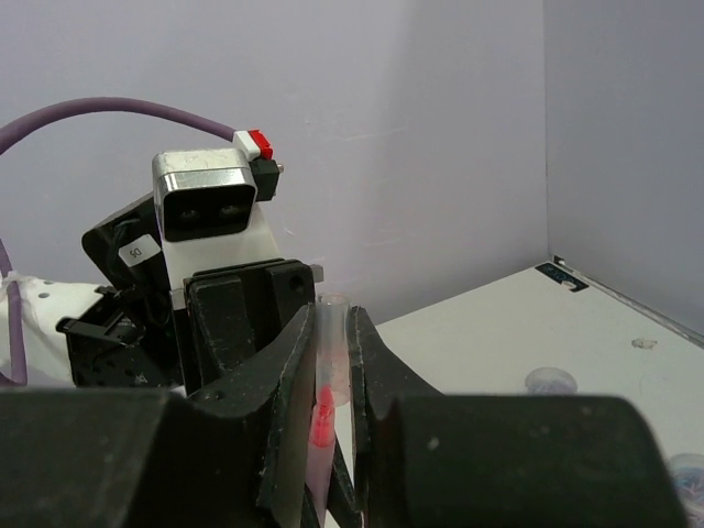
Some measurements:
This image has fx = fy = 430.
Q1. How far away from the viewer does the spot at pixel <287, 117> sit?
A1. Around 25.6 inches

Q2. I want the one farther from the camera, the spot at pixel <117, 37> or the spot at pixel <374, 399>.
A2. The spot at pixel <117, 37>

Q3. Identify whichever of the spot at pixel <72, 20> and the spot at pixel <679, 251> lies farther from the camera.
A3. The spot at pixel <679, 251>

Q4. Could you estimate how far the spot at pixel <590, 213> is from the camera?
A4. Around 29.4 inches

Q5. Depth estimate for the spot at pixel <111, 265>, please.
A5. Around 10.6 inches

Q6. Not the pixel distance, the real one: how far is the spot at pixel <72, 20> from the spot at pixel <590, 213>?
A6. Around 32.3 inches

